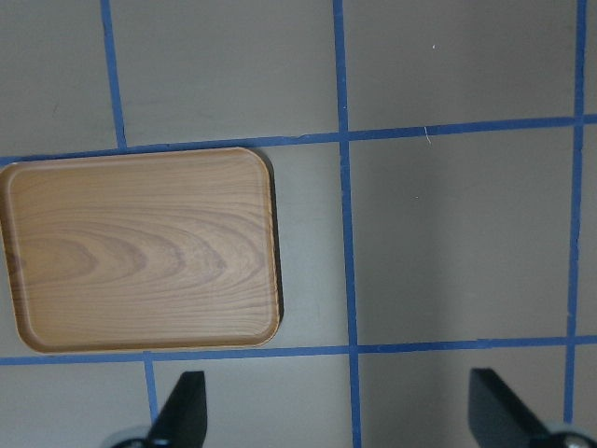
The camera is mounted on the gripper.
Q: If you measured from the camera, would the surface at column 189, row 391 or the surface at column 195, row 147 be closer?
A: The surface at column 189, row 391 is closer to the camera.
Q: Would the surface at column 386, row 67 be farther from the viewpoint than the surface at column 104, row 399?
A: No.
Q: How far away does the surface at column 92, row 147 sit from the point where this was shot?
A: The depth is 47.7 cm.
